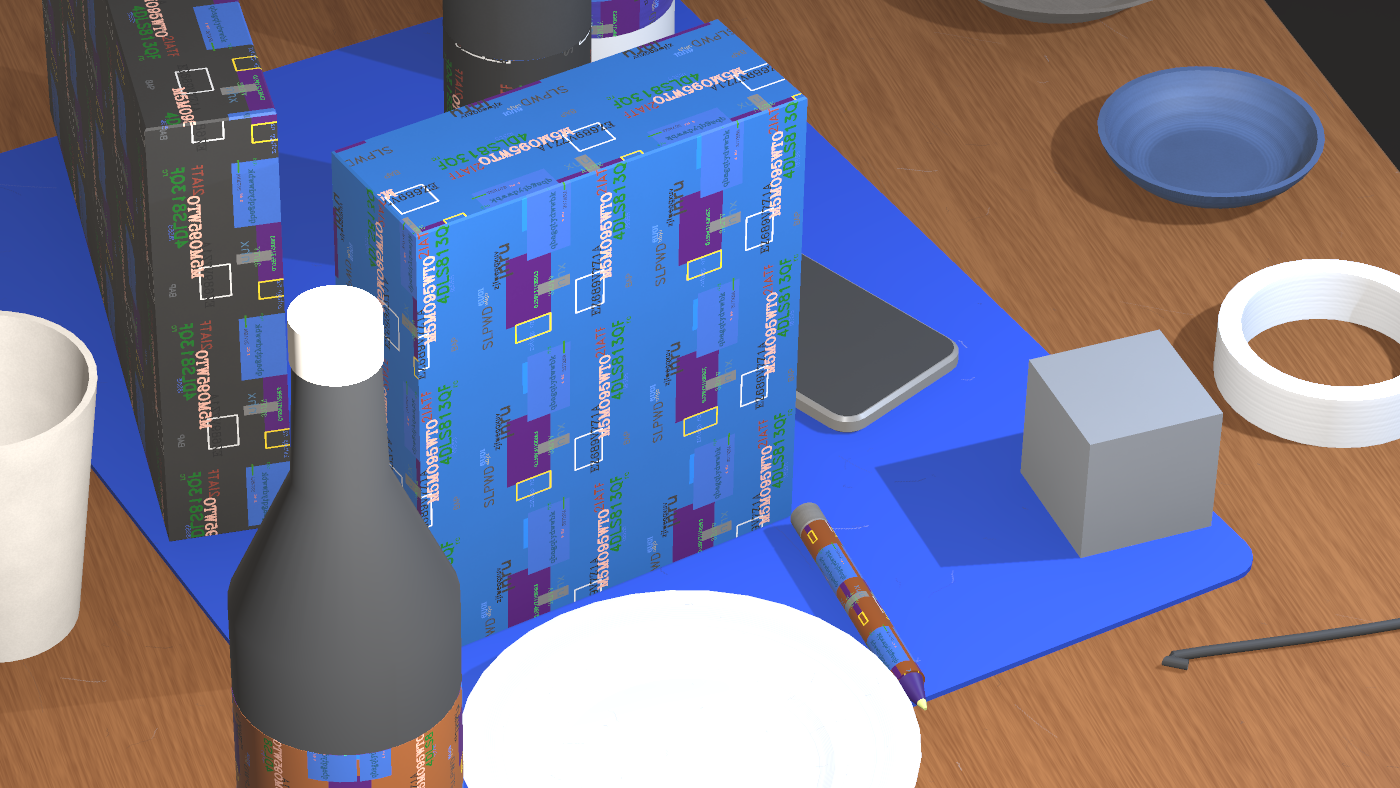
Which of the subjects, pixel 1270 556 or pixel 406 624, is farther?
pixel 1270 556

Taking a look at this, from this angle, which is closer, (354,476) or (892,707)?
(354,476)

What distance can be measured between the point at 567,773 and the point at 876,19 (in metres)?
0.522

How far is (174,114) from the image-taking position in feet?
5.996

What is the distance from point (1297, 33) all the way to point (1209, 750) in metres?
1.667

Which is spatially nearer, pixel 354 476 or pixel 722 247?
pixel 354 476

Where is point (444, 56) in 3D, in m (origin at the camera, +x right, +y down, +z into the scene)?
(-0.103, -0.136, 2.027)

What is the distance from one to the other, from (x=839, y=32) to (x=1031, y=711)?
455 millimetres

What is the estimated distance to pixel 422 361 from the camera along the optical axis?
1.800 m

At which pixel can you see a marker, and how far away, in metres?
(858, 599), 1.903 metres

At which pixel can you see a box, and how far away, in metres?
(182, 240), 1.854 metres

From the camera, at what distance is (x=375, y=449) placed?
1587mm

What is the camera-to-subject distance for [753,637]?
6.184 feet

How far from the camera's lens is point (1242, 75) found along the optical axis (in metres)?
2.171

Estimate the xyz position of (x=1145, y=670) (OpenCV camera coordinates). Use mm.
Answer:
(168, 104, 1896)

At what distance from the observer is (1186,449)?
1.930m

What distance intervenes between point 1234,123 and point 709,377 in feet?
1.239

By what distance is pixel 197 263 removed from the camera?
186.2 centimetres

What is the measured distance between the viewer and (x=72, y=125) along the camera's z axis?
207.8 cm
